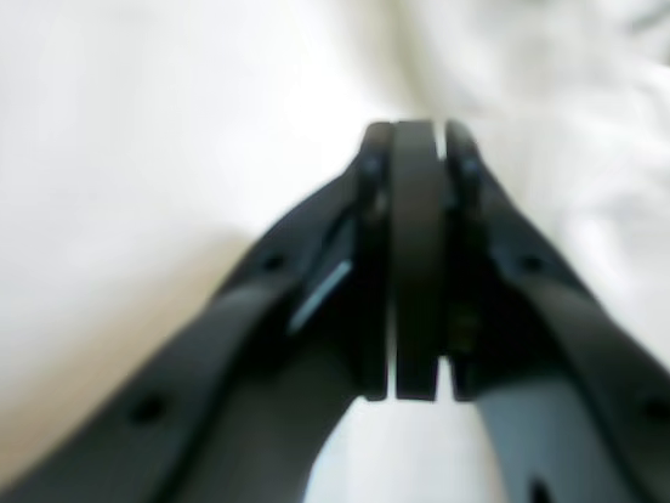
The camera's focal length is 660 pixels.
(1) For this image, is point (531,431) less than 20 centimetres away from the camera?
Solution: yes
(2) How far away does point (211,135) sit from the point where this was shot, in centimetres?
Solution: 17.4
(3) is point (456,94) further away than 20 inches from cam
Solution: no
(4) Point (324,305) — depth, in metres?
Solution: 0.089
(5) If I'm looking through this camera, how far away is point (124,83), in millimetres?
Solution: 169
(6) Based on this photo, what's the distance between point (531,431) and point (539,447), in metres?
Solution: 0.003
